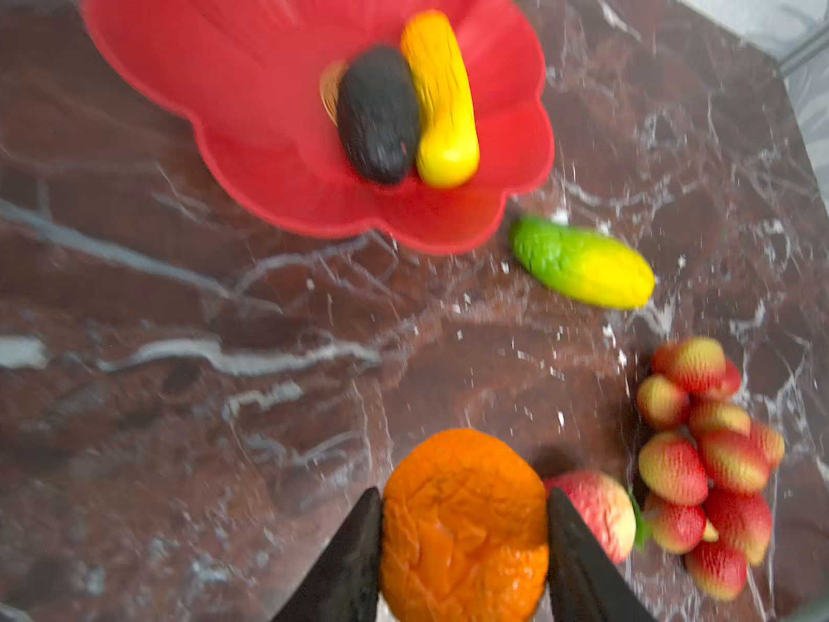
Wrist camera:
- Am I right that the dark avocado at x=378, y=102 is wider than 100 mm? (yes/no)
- No
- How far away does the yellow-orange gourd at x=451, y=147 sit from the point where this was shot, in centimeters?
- ~21.7 cm
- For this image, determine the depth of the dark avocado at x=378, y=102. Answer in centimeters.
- ~19.7 cm
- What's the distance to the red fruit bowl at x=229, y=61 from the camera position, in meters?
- ~0.203 m
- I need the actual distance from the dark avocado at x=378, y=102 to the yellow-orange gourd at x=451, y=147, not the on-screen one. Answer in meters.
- ~0.048 m
